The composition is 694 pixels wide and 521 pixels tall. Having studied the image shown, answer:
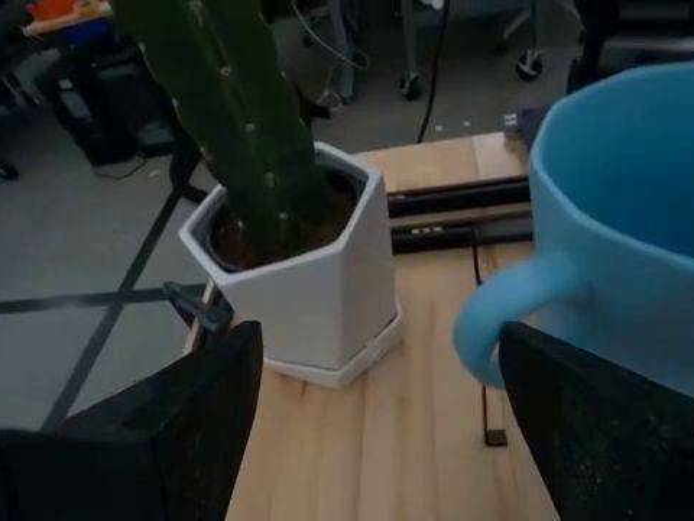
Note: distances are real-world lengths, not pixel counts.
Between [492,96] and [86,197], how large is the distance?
7.190ft

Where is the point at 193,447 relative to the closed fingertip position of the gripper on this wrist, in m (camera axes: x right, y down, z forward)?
(-0.033, 0.008, -0.041)

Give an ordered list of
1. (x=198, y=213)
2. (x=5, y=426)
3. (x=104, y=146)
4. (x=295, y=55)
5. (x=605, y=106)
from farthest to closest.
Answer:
1. (x=295, y=55)
2. (x=104, y=146)
3. (x=5, y=426)
4. (x=198, y=213)
5. (x=605, y=106)

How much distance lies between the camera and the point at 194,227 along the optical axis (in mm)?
321

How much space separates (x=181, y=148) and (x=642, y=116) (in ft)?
8.73

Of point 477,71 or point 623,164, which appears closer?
point 623,164

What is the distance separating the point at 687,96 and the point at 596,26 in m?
0.06

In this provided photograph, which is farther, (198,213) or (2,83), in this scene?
(2,83)

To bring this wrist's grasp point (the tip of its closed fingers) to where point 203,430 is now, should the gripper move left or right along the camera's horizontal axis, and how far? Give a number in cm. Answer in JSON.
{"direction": "left", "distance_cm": 3.2}

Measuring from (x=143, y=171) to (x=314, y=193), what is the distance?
2.58 meters

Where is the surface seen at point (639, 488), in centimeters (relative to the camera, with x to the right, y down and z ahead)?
(4.1, 3.2, 6.4)

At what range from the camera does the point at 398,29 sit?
3219 millimetres

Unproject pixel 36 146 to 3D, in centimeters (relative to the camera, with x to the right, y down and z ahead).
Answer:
(-208.4, -76.3, 312.3)

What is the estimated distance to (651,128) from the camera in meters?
0.14

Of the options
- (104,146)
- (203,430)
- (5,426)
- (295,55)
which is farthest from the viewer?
(295,55)

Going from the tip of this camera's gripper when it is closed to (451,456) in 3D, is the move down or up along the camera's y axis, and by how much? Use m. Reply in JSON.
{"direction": "down", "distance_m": 0.108}

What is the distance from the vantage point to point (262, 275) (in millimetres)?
271

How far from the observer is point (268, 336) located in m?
0.33

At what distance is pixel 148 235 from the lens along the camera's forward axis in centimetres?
213.0

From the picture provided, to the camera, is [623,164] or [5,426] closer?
[623,164]

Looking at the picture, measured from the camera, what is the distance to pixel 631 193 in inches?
6.01

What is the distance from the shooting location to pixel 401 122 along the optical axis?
235.5 centimetres

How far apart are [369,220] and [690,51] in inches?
6.89

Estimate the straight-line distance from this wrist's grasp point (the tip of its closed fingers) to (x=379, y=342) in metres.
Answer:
0.25

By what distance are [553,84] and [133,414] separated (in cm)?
258.9

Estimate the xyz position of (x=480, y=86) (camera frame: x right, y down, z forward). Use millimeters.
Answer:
(688, -897, 2409)

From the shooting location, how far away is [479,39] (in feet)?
9.21
